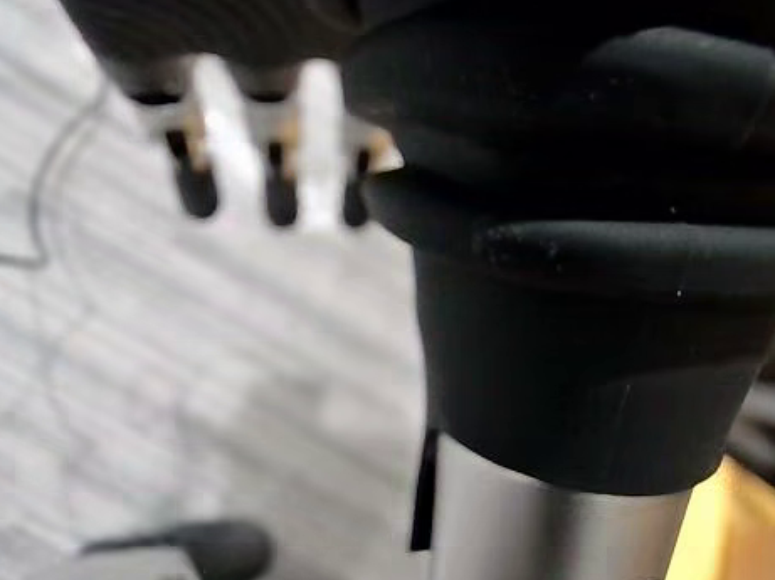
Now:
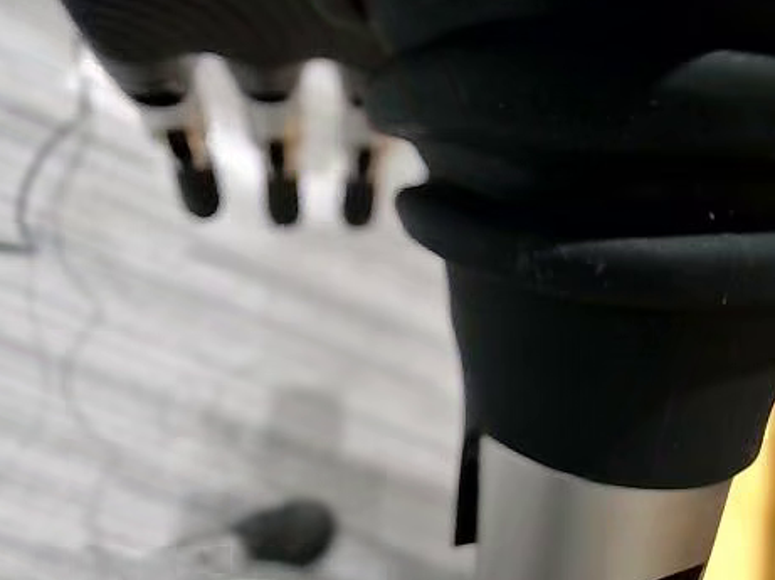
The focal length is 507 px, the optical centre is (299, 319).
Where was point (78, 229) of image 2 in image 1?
[73, 200]
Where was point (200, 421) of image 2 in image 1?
[173, 416]
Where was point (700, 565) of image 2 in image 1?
on the gripper
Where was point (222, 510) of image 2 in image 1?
[183, 512]
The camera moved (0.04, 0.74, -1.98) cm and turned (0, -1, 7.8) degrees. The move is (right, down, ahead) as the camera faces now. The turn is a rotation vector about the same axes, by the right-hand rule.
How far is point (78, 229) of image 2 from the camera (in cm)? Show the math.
In image 1: (73, 200)
Lens distortion: small
Without the rotation = (73, 200) rotated by (0, 1, -7.8) degrees = (70, 232)
Shift in x = 70 - 78 = -8 px, too small to triangulate
Estimated depth: about 56.0 cm
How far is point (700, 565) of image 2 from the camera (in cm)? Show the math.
In image 1: it moves with the camera, so can't triangulate
Estimated depth: about 8.4 cm
